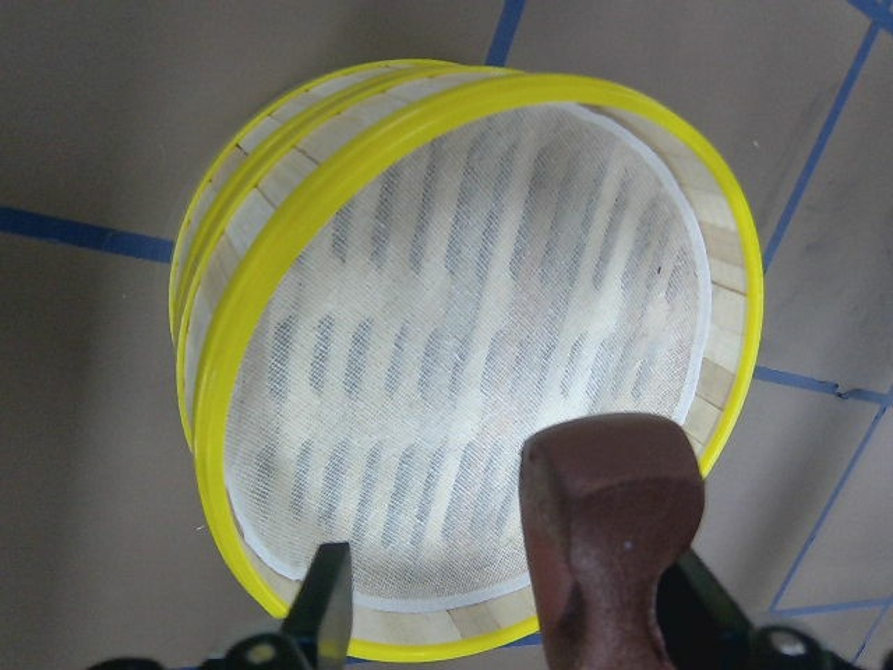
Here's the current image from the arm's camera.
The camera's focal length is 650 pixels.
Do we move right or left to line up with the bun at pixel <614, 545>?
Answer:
right
